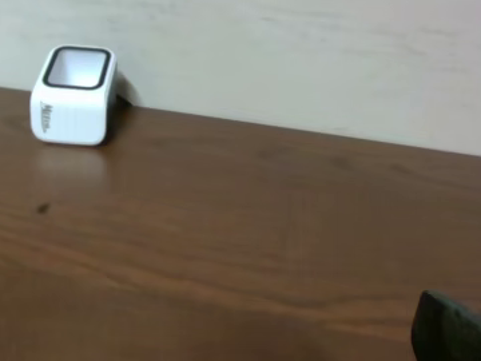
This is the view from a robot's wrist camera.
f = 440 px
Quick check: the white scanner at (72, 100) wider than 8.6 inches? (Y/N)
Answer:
N
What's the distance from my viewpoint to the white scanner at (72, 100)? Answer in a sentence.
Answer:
The white scanner at (72, 100) is at a depth of 19.0 inches.
